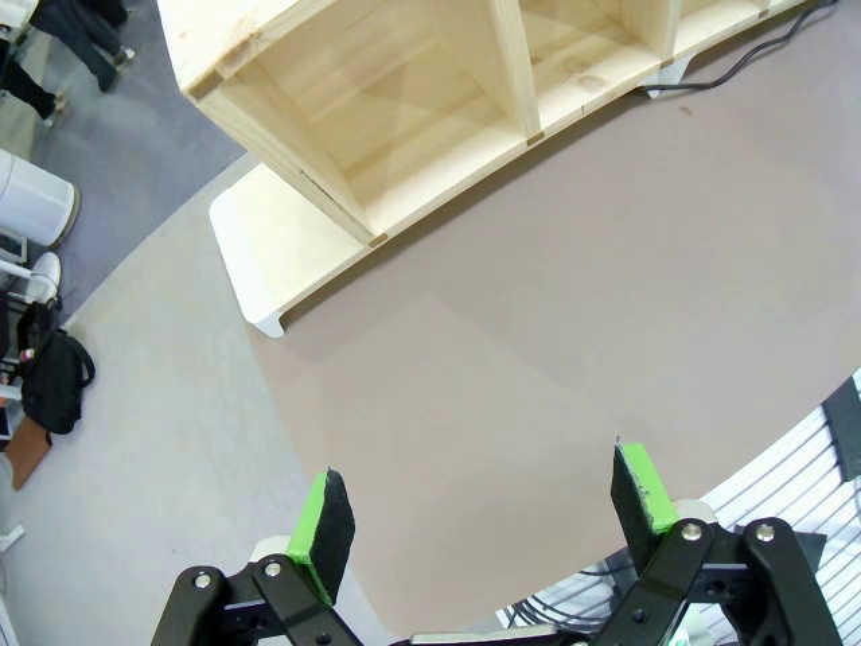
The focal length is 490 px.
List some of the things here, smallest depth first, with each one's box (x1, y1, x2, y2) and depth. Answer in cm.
wooden shelf: [521, 0, 662, 129]; 45.8 cm
black backpack: [22, 330, 96, 435]; 168.4 cm
white trash bin: [0, 149, 79, 246]; 180.8 cm
brown cardboard piece: [4, 416, 51, 491]; 182.2 cm

